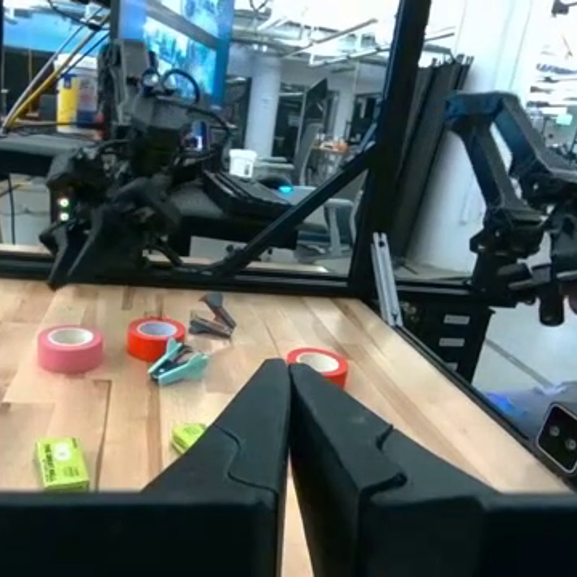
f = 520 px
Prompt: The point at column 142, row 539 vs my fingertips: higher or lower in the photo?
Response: lower

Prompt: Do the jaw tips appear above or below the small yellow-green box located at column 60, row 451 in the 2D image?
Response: above

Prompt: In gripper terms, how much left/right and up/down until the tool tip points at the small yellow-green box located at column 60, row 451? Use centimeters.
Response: left: 13.8 centimeters and down: 17.3 centimeters

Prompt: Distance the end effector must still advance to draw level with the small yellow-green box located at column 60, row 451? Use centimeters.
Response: 20.7 centimeters

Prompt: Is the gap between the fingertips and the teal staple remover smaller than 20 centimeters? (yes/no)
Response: no

